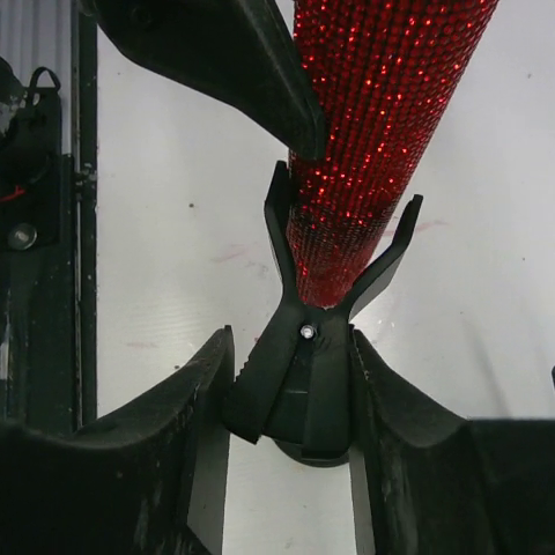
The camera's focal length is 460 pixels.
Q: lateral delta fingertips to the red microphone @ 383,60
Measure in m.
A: right: 0.020m
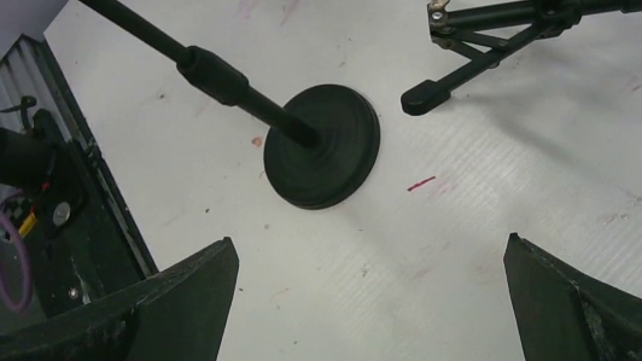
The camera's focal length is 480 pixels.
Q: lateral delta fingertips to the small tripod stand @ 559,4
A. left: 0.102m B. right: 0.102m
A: B. right: 0.102m
